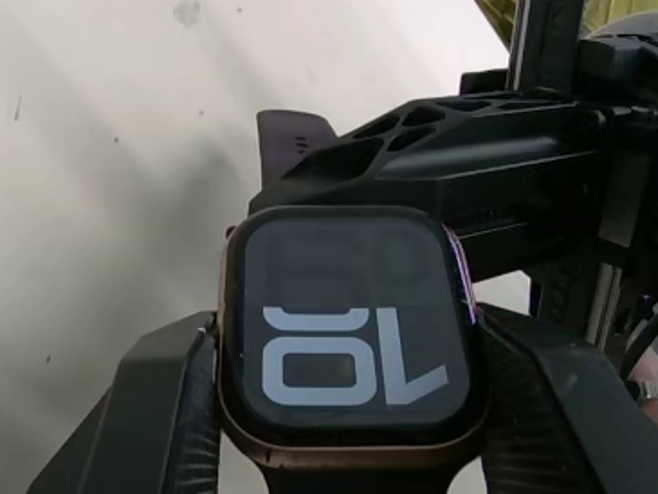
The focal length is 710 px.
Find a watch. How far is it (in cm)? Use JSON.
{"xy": [350, 365], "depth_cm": 8.8}
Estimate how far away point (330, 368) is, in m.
0.088
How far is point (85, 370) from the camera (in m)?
0.149
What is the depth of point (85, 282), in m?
0.159
